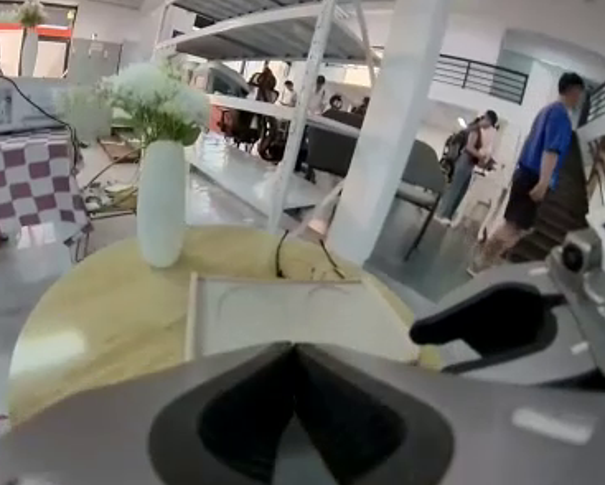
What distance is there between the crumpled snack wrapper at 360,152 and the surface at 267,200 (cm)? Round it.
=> I can't spot any crumpled snack wrapper.
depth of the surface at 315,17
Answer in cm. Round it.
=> 72 centimetres
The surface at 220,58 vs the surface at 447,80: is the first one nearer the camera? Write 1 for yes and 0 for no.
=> 1
